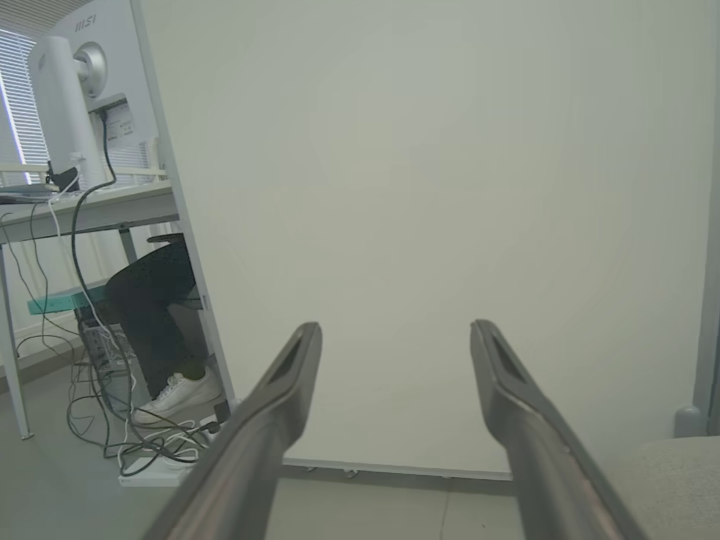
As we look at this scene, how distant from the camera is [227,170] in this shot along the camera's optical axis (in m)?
0.781

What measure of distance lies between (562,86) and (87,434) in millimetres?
1770

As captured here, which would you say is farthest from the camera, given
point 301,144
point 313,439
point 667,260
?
point 313,439

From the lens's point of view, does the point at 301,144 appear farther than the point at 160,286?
No

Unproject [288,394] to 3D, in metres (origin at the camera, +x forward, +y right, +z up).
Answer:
(0.084, -0.016, -0.029)

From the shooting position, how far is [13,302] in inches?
82.73

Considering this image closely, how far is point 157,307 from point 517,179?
1330mm

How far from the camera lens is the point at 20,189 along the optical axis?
3.893ft

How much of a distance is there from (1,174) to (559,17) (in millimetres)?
2972

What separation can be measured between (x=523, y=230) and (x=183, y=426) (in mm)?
1316

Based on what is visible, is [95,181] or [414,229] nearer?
[414,229]

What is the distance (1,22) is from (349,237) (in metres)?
3.078

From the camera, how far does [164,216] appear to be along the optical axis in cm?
98.7

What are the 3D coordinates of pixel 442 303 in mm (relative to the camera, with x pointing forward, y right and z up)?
(695, 159, -64)

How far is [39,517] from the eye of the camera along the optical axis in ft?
3.088

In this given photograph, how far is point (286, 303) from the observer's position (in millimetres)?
805

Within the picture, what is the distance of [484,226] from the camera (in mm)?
644

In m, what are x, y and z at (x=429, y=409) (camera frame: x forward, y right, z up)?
(0.750, 0.145, -0.294)

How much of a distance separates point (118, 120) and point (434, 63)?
3.053ft

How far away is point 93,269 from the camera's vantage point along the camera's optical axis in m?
2.410

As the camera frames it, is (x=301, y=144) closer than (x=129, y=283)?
Yes

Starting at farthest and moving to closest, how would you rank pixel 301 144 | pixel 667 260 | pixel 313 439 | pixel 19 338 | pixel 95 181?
pixel 19 338, pixel 95 181, pixel 313 439, pixel 301 144, pixel 667 260

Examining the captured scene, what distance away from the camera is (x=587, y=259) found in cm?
60.0
